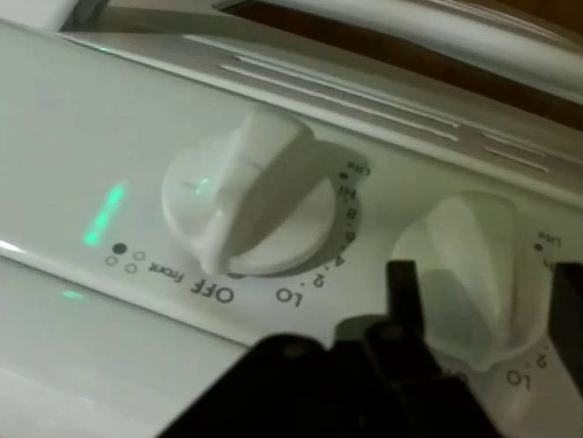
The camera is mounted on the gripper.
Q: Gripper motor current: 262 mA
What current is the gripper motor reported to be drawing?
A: The gripper motor is drawing 262 mA.
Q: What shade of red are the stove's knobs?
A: They're white, not red.
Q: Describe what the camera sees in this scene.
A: The camera looks at the front panel of a white stove, with two control knobs and printed heat settings that appear upside down. A green streak of light shines on the panel beside one knob, and a dark gripper reaches in from the bottom of the view.
Q: The oven handle near (413, 12) further away than the point near (250, 193)? Reply YES or NO.
A: YES
Q: distance the switch near (470, 268) and the surface at (421, 237)
(in inches)
A: roughly 0.8 in
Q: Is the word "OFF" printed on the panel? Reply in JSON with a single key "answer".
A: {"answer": "yes"}
Q: Figure out the depth difference between the surface at (216, 78) and the closer surface at (552, 306)
(in inches)
A: roughly 4.2 in
